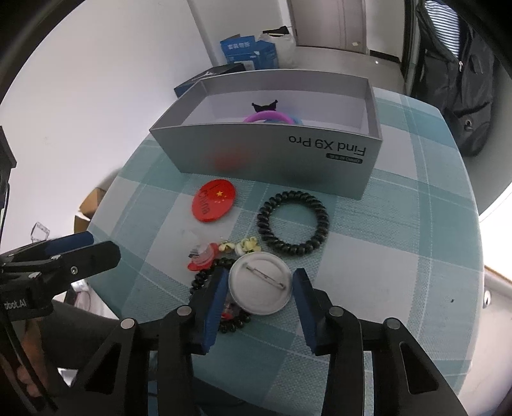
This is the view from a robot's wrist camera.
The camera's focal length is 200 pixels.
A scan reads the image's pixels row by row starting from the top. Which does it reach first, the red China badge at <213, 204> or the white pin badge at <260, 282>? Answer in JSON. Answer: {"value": "the red China badge"}
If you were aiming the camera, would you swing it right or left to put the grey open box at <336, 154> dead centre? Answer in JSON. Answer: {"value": "right"}
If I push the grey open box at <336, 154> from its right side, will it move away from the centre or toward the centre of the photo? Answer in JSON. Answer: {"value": "toward the centre"}
